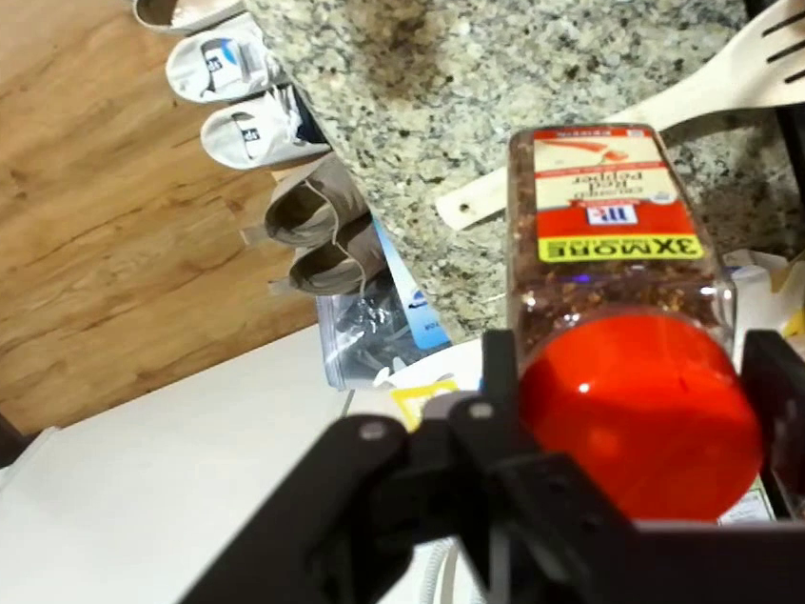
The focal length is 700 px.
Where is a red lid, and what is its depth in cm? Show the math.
Pixel: (632, 397)
Edges: (558, 335), (746, 489)
Size in pixels = √((746 − 558)² + (489 − 335)²) = 243 px
Actual size ≈ 5.2 cm
Depth = focal length × actual size / size in pixels = 700 × 5.2 / 243 = 15.0 cm
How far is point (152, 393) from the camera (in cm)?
166.2
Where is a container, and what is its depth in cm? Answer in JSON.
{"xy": [619, 286], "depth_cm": 16.8}
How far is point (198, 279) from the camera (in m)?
1.526
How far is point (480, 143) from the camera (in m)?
0.475
